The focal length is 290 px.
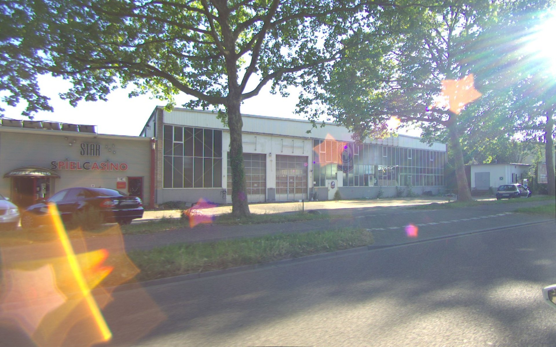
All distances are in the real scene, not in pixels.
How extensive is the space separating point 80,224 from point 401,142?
37235 millimetres

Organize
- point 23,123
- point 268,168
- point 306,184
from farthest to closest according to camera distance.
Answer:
point 306,184, point 268,168, point 23,123

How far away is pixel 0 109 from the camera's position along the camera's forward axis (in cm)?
909

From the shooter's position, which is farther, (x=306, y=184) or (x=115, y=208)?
(x=306, y=184)

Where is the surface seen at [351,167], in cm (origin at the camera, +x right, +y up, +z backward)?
(827, 91, -3315)

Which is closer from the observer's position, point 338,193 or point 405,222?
point 405,222

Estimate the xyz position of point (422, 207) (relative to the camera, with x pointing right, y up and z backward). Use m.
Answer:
(7.59, -1.63, -15.22)

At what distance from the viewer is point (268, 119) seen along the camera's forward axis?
2753cm

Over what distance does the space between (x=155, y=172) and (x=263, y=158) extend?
9789 millimetres

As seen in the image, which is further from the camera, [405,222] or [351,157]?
[351,157]

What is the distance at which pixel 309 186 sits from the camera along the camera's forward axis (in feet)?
99.0

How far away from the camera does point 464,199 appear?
1681cm

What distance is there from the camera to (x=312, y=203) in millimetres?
23813

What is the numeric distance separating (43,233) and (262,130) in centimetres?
2103

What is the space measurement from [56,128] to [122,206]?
49.5ft

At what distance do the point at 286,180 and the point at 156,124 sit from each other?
13.0m

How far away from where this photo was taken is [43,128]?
60.4ft

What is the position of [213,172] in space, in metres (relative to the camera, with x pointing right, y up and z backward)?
(-5.80, 0.26, -24.68)

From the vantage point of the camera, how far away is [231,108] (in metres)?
10.4

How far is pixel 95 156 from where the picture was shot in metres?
20.2

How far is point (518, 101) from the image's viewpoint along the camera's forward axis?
21.8 metres

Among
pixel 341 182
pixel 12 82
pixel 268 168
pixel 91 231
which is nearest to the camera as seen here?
pixel 91 231

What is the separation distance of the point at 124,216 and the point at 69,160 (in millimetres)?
13325
